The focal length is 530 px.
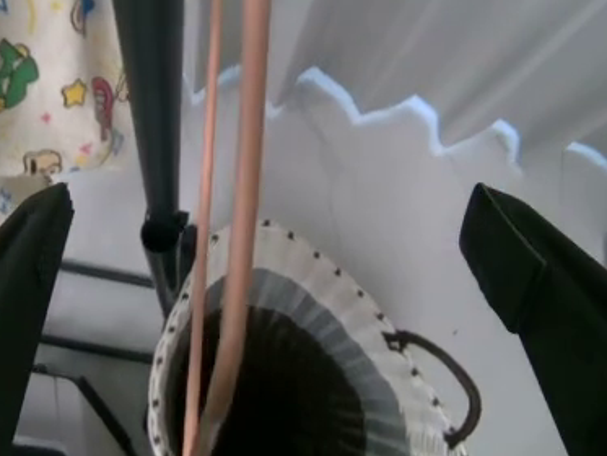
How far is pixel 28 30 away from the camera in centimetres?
30.7

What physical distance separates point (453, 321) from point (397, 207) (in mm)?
266

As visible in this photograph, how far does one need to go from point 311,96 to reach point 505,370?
28.01 inches

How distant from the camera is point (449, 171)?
1249mm

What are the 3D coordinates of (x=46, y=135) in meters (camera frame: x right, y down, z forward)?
(-0.188, -0.068, 0.361)

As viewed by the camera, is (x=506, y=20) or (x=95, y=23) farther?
(x=506, y=20)

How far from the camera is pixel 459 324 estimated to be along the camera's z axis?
1164 mm

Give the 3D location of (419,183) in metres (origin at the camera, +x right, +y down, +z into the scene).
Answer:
(0.252, -0.102, 1.223)

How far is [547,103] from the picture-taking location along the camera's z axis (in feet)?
3.808

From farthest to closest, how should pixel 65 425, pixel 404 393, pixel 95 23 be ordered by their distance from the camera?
1. pixel 65 425
2. pixel 404 393
3. pixel 95 23

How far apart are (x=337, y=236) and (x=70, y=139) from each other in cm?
80.4

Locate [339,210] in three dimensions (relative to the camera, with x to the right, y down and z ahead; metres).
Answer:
(0.072, -0.038, 1.157)

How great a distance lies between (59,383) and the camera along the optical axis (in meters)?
0.937

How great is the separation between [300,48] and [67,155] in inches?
27.43

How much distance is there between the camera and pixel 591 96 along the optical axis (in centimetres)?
111.6

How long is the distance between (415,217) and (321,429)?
19.50 inches

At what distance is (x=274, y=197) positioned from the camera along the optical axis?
112.6 centimetres

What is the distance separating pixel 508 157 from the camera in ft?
4.238

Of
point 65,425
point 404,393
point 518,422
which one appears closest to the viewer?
point 404,393

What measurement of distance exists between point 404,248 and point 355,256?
0.367ft

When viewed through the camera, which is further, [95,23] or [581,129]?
[581,129]

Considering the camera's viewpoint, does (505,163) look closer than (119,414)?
No

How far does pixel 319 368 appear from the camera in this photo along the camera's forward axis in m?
0.955
